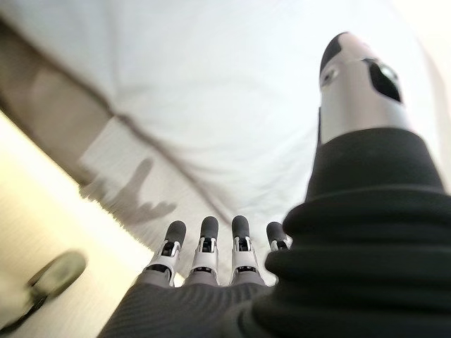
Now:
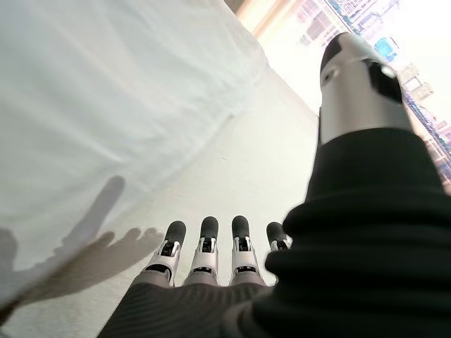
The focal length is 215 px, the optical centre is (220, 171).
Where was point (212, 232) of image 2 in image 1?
on the gripper
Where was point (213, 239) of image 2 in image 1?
on the gripper
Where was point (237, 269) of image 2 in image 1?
on the gripper
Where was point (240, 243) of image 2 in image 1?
on the gripper
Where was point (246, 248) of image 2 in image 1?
on the gripper
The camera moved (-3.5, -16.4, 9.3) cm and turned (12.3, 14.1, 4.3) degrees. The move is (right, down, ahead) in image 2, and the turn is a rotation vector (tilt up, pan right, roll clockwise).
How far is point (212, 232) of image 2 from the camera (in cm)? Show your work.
Match in image 1: it moves with the camera, so can't triangulate
Depth by eye ≈ 13.8 cm
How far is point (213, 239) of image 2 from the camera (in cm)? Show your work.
Match in image 1: it moves with the camera, so can't triangulate
Depth by eye ≈ 13.2 cm
